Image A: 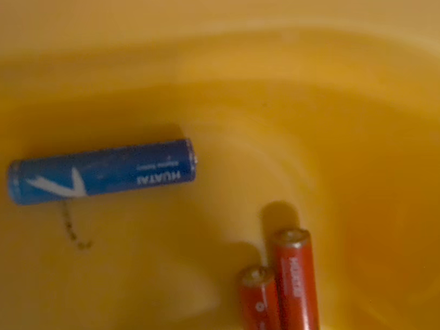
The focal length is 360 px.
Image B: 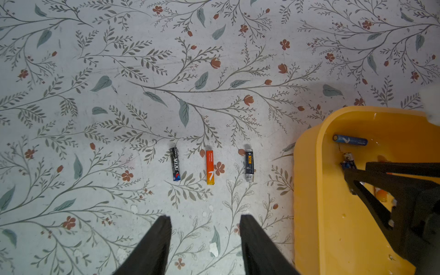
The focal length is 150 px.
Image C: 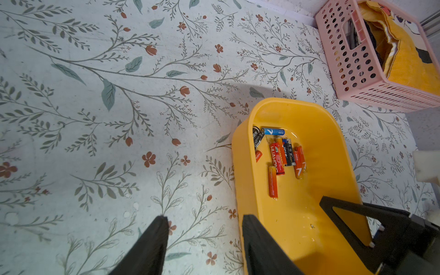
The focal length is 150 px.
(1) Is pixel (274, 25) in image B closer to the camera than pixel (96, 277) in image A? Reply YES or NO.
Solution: NO
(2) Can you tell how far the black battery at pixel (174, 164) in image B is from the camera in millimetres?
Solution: 206
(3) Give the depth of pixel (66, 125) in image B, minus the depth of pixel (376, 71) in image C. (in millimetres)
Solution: -72
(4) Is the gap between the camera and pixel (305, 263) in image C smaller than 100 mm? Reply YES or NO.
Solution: NO
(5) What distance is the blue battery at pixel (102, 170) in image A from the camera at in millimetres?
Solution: 81
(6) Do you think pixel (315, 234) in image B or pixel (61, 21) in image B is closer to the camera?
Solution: pixel (315, 234) in image B
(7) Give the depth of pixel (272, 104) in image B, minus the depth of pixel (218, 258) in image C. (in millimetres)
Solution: 45
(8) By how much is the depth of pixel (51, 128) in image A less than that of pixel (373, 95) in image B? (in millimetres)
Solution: 150
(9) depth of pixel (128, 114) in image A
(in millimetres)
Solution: 86
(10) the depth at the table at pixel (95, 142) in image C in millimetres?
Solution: 175
